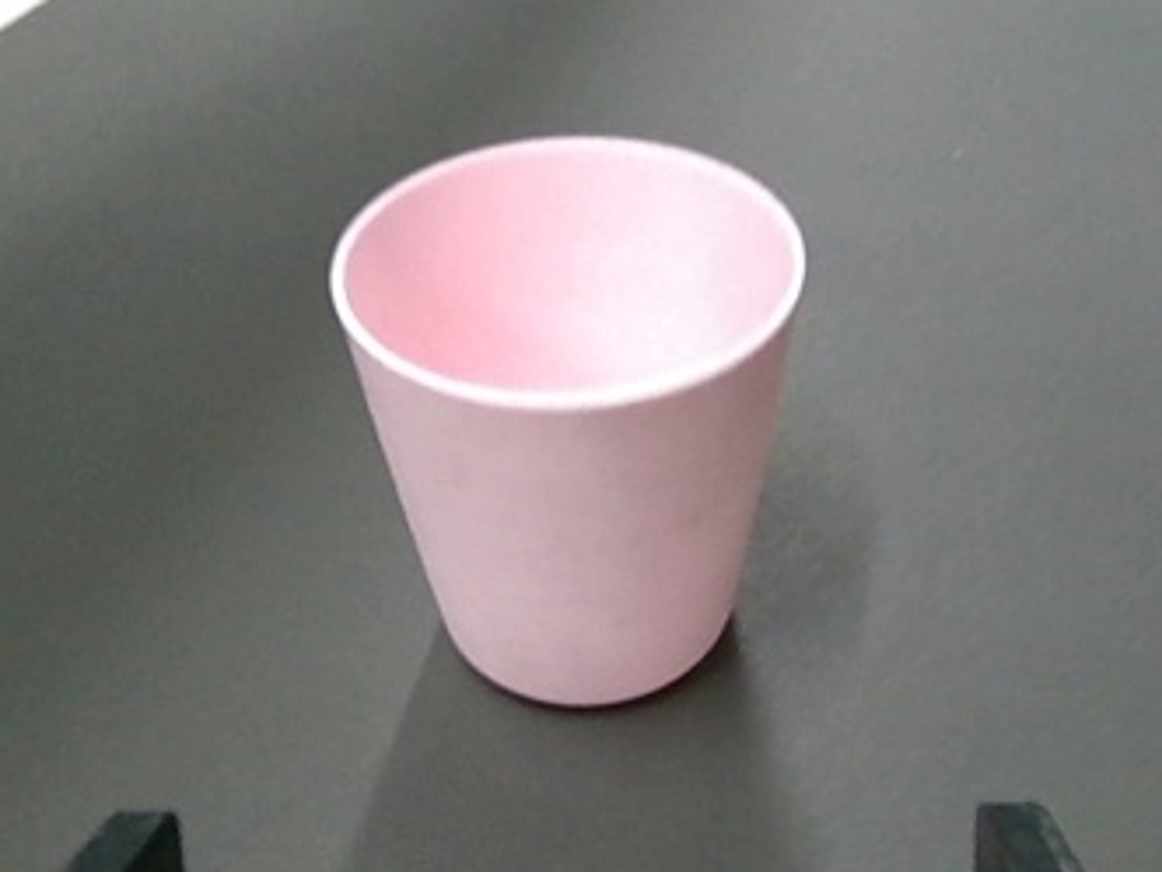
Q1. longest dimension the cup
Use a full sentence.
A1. At its longest, the cup measures roughly 10.0 cm.

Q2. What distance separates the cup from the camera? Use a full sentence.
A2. The estimated depth of the cup from the camera is 19.2 cm.

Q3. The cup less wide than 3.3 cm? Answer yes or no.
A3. No

